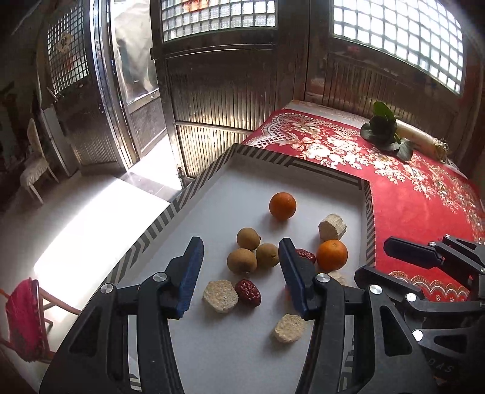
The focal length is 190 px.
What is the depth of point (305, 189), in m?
0.26
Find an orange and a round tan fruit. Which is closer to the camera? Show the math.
Orange: pixel (282, 204), depth ≈ 21.1 cm
Round tan fruit: pixel (241, 260), depth ≈ 16.6 cm
Compare the depths: 16.6 < 21.1
Answer: round tan fruit
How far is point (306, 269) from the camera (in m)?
0.08
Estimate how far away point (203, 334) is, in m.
0.13
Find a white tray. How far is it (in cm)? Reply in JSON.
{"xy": [231, 353], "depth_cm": 12.0}
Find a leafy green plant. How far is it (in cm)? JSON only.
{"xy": [379, 131], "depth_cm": 37.6}
